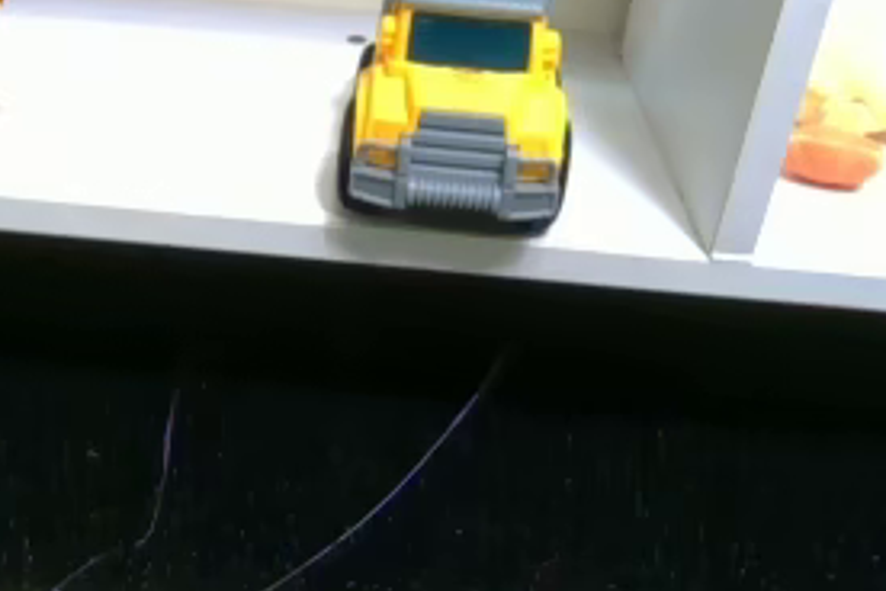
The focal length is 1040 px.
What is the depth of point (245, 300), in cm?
43.2
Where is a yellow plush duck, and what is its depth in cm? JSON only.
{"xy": [884, 75], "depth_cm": 33.6}
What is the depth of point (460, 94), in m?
0.275
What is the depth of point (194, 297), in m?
0.431
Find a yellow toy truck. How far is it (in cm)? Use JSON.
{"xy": [457, 136], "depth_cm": 27.5}
